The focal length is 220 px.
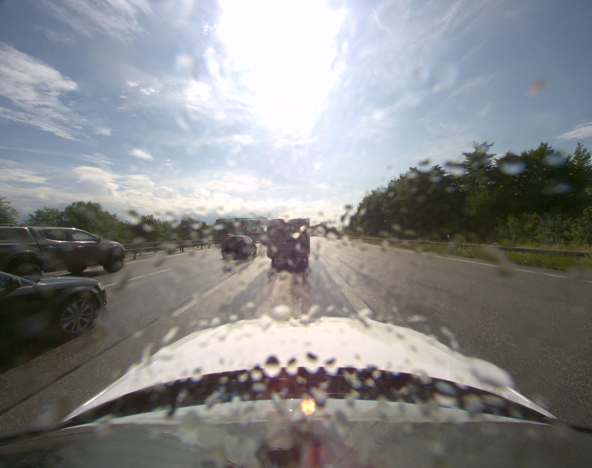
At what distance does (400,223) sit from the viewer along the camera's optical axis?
31.6 meters

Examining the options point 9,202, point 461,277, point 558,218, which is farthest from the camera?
point 9,202

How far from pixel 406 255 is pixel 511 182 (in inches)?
560

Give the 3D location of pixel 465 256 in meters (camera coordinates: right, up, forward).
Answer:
(10.20, -1.45, 13.64)

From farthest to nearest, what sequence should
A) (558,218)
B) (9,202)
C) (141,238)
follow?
1. (141,238)
2. (9,202)
3. (558,218)

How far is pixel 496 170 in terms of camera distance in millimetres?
19792

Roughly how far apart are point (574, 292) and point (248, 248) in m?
13.9

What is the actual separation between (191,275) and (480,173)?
2287 cm

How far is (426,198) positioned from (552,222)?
384 inches

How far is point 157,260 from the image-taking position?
13882mm

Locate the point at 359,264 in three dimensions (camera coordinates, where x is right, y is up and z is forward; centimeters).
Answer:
(276, -149, 1036)

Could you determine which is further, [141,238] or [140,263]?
[141,238]

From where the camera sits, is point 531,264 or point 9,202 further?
point 9,202

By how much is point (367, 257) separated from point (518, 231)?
32.4 ft

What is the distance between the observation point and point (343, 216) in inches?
2655

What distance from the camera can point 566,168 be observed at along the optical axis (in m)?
18.6

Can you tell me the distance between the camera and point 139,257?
656 inches

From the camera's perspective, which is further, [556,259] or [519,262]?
[519,262]

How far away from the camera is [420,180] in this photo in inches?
910

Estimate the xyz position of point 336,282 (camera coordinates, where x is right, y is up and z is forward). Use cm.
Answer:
(116, -154, 695)

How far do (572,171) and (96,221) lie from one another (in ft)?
205

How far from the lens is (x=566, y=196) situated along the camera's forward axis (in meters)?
17.1

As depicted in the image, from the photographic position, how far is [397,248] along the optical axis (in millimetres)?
21611
